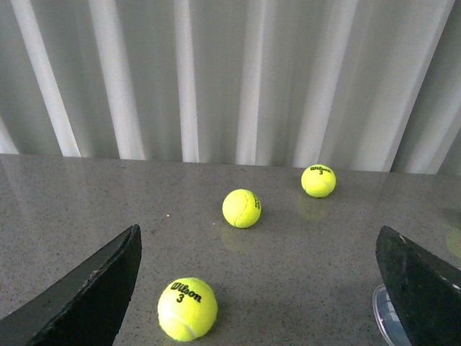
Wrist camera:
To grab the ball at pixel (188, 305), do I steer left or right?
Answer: left
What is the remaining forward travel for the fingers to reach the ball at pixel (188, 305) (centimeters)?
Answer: roughly 12.2 centimeters
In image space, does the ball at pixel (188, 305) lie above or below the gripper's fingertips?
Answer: below
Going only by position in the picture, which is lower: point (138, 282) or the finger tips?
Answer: point (138, 282)
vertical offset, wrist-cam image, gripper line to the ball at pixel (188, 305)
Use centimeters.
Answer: down 20.7 centimeters
